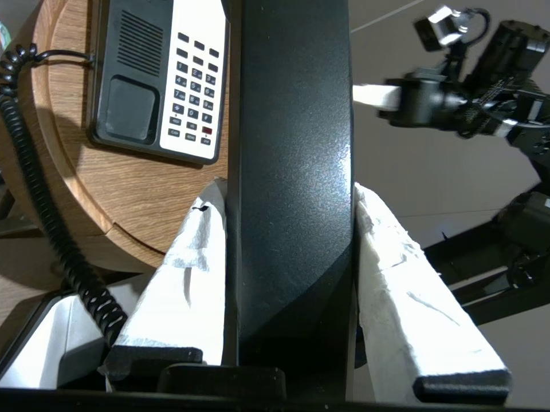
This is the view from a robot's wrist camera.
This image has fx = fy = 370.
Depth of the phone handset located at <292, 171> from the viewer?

9.4 centimeters

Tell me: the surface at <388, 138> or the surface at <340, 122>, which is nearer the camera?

The surface at <340, 122>

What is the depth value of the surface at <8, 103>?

32.4 centimeters

